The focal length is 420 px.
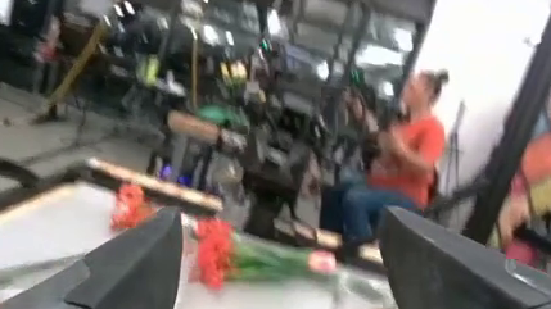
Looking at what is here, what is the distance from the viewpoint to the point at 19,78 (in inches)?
162.56

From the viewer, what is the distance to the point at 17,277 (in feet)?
1.407

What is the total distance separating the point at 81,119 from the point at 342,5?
2915 mm

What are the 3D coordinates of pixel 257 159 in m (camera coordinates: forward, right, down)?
(0.619, -0.028, 0.008)

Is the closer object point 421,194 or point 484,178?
point 484,178

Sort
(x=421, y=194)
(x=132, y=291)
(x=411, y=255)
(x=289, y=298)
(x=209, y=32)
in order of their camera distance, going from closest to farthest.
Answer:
(x=132, y=291) → (x=411, y=255) → (x=289, y=298) → (x=421, y=194) → (x=209, y=32)

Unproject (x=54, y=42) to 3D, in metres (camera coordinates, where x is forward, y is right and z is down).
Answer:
(3.941, -2.191, -1.108)

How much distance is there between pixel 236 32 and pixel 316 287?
365.6 centimetres

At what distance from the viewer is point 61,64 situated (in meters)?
4.009

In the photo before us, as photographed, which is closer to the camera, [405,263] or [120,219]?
[405,263]

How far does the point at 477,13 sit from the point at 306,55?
152.7 cm

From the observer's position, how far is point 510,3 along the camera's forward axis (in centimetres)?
366.5

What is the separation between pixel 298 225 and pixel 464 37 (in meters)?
3.628

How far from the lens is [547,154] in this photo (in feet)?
6.231

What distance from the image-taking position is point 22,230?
526 millimetres

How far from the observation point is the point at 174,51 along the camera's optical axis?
4.037 metres

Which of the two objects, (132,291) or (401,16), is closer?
(132,291)

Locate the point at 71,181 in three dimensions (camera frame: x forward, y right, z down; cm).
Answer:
(73.2, -37.4, 4.9)

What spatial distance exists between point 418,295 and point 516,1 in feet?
14.061

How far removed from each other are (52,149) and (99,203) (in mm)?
3187

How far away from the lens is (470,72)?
150.39 inches

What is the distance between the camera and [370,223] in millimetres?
2251

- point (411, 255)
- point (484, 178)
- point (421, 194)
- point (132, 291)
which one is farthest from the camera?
point (421, 194)
